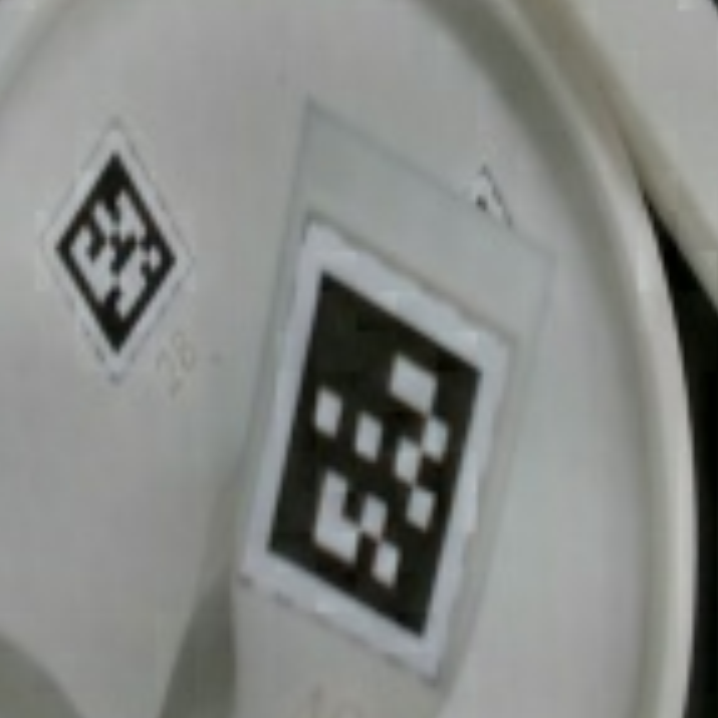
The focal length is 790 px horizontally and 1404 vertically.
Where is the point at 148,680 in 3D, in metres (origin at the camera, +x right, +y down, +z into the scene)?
(-0.054, 0.046, 0.206)

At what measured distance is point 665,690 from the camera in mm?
197

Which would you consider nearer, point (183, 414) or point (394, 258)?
point (394, 258)

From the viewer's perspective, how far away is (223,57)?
0.193m

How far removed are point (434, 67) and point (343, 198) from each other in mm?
111

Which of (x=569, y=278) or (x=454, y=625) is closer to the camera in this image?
(x=454, y=625)

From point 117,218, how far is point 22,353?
0.030 metres

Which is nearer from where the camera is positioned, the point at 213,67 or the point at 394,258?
the point at 394,258

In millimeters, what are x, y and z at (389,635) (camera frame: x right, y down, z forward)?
(4, 19, 95)

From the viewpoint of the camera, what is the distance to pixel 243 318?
7.83 inches

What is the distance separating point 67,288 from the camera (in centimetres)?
19.7

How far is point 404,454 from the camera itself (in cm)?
9.2

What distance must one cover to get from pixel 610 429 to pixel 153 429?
0.116 metres

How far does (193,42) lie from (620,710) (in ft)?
0.474

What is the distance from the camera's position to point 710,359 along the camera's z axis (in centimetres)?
20.6

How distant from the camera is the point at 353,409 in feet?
0.301

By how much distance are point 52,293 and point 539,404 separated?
0.122 metres

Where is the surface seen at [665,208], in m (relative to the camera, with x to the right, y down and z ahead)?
(0.075, -0.021, 0.192)

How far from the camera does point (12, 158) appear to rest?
0.192m

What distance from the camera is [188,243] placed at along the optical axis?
7.75 inches
